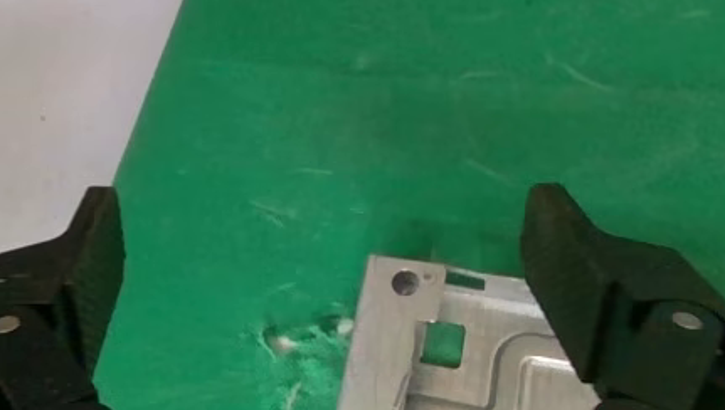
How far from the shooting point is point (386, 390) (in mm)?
232

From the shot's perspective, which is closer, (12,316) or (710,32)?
(12,316)

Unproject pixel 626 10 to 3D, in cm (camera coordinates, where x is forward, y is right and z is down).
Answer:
(29.3, 10.1, -7.6)

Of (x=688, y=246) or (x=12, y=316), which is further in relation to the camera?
(x=688, y=246)

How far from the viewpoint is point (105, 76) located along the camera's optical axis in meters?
0.465

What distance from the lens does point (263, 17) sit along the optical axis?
1.036 feet

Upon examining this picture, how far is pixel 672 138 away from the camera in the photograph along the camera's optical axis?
0.266 m

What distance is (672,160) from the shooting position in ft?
0.859

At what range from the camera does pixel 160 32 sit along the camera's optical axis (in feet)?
1.557

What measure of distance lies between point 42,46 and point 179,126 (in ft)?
0.851

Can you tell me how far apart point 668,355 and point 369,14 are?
22.7 cm

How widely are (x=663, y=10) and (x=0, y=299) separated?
263mm

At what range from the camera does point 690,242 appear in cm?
24.8

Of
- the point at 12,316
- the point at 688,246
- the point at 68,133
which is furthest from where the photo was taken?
the point at 68,133

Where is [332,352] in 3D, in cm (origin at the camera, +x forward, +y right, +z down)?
(24.5, -1.1, 4.8)

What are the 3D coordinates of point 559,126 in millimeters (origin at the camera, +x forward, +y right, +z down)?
(273, 70, -29)

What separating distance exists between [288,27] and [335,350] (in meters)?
0.143

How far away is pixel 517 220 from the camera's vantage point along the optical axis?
0.258 metres

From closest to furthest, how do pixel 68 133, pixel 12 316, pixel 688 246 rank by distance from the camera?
pixel 12 316, pixel 688 246, pixel 68 133

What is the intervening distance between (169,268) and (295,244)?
0.157 feet

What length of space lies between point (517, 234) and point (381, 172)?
53mm

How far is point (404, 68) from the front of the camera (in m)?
0.293
